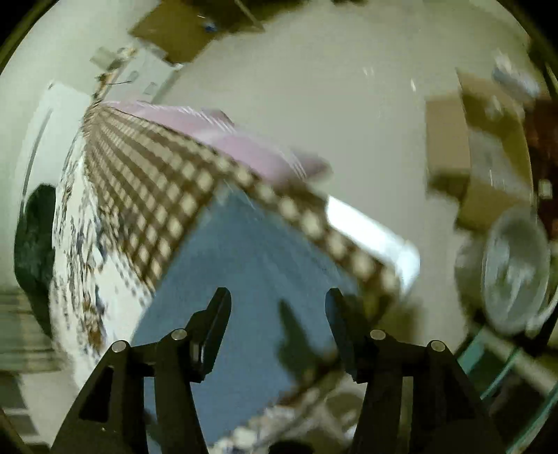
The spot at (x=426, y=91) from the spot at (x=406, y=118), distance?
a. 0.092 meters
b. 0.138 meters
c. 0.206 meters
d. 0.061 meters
c

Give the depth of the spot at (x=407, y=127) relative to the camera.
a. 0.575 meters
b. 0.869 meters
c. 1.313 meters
a

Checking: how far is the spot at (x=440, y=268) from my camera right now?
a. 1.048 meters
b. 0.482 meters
b

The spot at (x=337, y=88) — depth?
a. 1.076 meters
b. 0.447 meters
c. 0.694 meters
c

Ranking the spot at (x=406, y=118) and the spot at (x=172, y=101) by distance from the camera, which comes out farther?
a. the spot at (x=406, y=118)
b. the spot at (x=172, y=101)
b

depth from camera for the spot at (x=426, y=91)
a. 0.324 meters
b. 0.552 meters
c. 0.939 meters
b

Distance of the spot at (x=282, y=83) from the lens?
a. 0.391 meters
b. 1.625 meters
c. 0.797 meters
c

